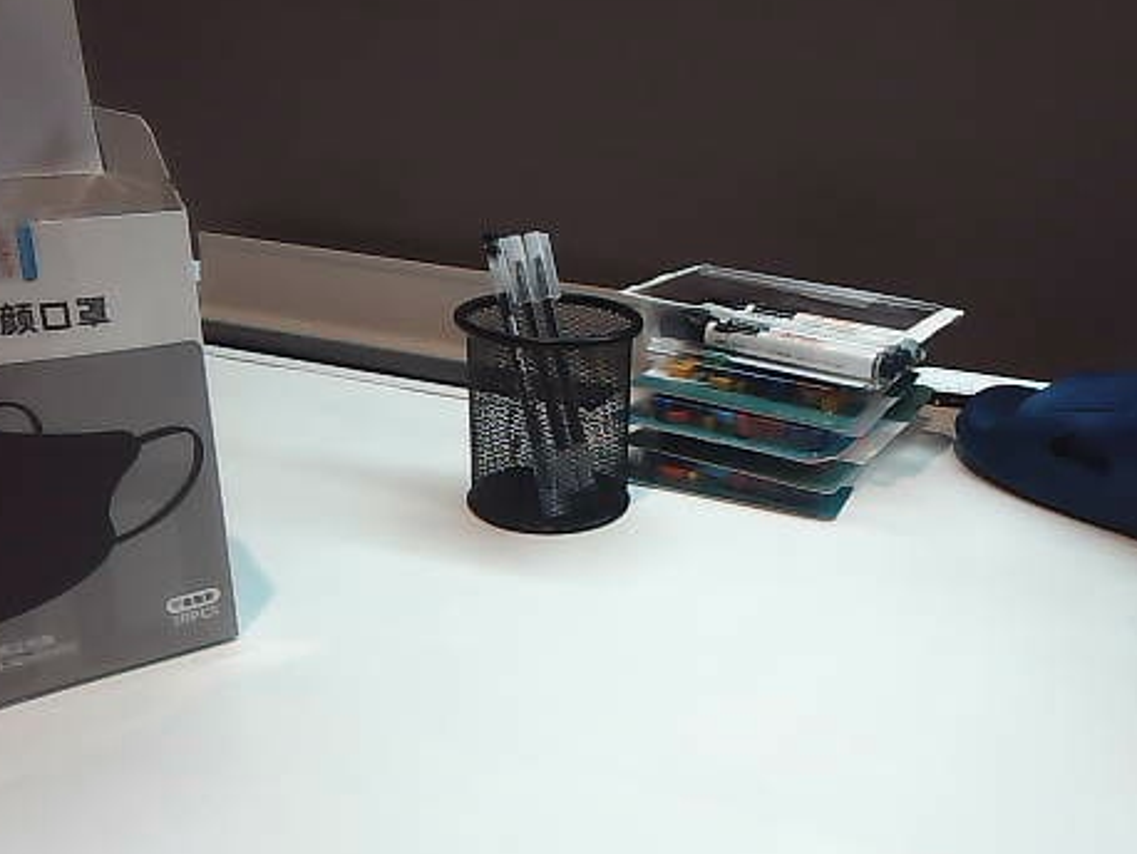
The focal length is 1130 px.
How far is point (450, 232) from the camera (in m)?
0.846
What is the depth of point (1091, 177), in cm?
69.2
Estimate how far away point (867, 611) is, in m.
0.503
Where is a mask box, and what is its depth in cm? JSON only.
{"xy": [50, 480], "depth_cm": 39.4}
